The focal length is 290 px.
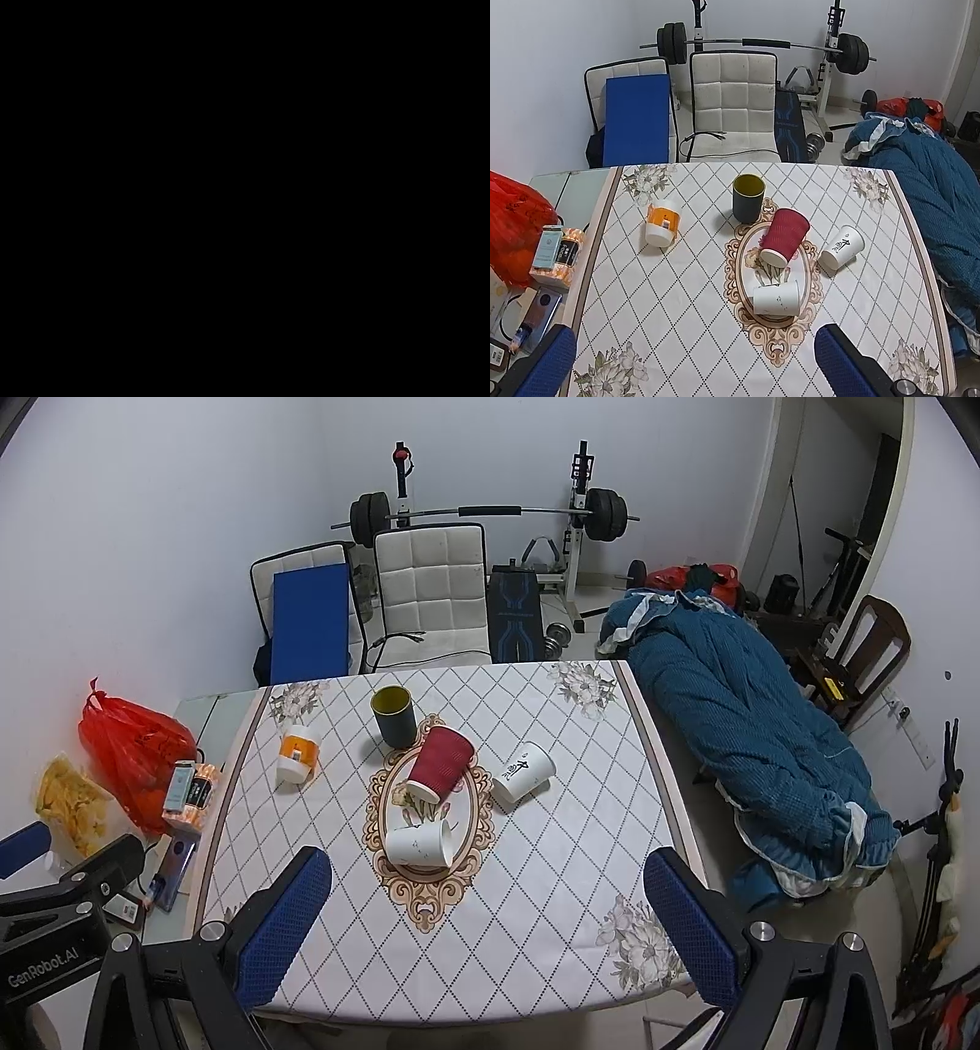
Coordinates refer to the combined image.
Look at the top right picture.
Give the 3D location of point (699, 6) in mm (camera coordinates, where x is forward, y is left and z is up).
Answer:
(1684, 191, 1357)

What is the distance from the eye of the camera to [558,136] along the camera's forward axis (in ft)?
3.238

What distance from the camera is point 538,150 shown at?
0.847m

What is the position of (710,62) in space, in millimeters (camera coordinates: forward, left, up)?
(1234, 94, 634)

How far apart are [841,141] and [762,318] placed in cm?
199.6

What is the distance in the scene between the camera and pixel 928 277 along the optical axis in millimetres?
617

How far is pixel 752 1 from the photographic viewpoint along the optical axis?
1845 mm

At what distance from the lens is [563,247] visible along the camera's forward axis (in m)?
0.564

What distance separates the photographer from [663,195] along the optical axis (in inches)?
29.53

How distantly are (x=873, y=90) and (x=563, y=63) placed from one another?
257.1 cm

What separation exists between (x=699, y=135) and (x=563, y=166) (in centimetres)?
67.7

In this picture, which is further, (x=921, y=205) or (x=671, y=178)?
(x=921, y=205)

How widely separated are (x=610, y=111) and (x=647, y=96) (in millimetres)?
179

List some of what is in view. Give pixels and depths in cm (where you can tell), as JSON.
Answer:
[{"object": "blue quilt", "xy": [962, 223]}, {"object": "red bag", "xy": [500, 216], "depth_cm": 49.1}, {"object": "barbell rack", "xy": [766, 43], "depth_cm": 185.1}, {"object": "red ribbed cup", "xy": [785, 229], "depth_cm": 60.7}, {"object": "table", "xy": [675, 344], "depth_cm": 49.4}, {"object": "orange-and-white cup", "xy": [662, 223], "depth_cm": 60.8}]

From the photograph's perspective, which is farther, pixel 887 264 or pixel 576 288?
pixel 887 264

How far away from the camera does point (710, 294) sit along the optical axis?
1.877 feet

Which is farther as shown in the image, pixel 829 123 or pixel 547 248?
pixel 829 123

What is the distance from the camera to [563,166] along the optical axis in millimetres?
1035
